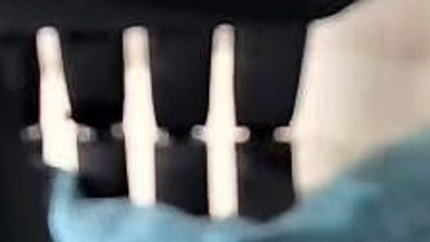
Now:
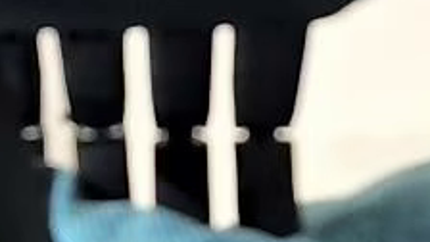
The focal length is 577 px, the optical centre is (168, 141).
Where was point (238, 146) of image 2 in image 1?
moved
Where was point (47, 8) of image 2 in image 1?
on the gripper
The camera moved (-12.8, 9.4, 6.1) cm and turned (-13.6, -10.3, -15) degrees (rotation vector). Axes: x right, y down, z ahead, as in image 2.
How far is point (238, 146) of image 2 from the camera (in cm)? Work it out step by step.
Match in image 1: it moved, so can't triangulate
Depth ≈ 14.6 cm
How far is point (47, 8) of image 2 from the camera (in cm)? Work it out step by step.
Match in image 1: it moves with the camera, so can't triangulate
Depth ≈ 7.4 cm
